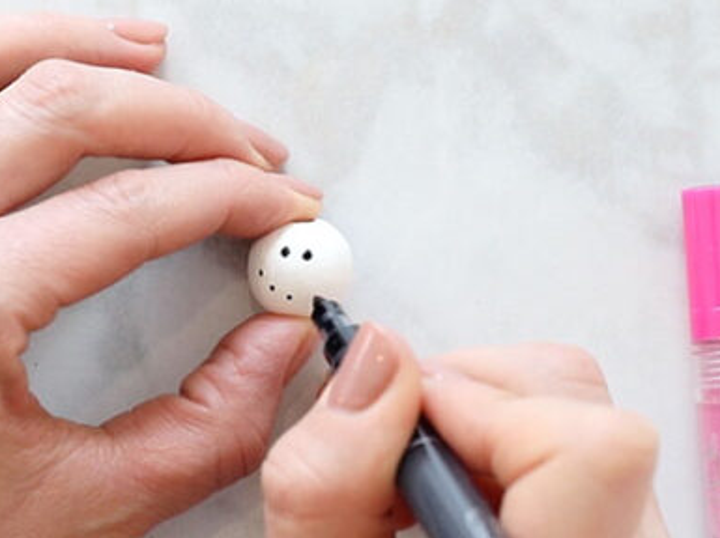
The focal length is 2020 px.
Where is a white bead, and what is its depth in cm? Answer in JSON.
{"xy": [300, 266], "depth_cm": 35.0}
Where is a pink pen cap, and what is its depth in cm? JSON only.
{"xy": [715, 264], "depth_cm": 36.4}
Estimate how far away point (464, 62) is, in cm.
37.3
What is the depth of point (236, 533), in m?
0.370
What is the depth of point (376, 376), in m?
0.301
